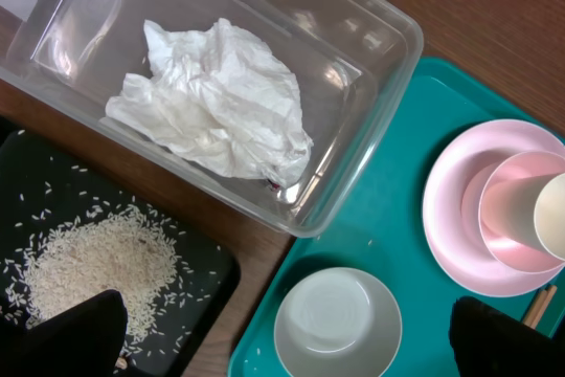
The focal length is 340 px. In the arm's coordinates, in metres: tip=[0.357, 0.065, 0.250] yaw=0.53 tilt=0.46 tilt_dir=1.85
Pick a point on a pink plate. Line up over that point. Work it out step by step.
Pink plate: at (503, 137)
Spot straight below the gripper: (258, 219)
Gap right in the image ≈ 0.265 m
Gap up in the image ≈ 0.089 m
Image right, in the arm's axes = (cos(yaw), sin(yaw)) = (cos(0.53), sin(0.53)) = (0.863, 0.506)
Image up, in the arm's axes = (-sin(yaw), cos(yaw)) = (-0.506, 0.863)
Move = gap right × image right + gap up × image up = 0.265 × (0.863, 0.506) + 0.089 × (-0.506, 0.863) = (0.184, 0.211) m
New position = tip + move = (0.357, 0.065) + (0.184, 0.211) = (0.541, 0.276) m
Length of the move = √(0.184² + 0.211²) = 0.280 m
Lined up already (within 0.02 m)? 0.280 ≥ 0.02, so no
